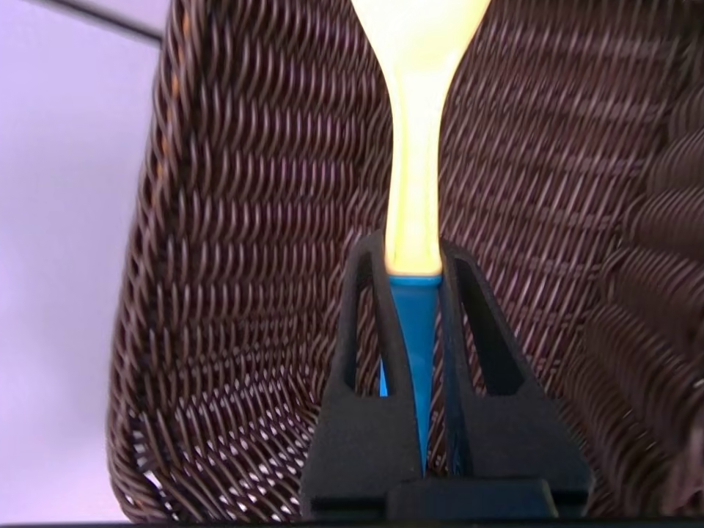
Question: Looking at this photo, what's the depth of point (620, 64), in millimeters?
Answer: 180 millimeters, roughly.

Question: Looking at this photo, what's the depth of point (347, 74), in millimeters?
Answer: 217 millimeters, roughly.

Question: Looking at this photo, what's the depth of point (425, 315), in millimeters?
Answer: 123 millimeters, roughly.

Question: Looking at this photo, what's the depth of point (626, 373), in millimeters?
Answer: 142 millimeters, roughly.

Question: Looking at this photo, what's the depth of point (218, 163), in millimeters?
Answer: 186 millimeters, roughly.

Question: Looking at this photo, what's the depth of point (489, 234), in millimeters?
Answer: 214 millimeters, roughly.

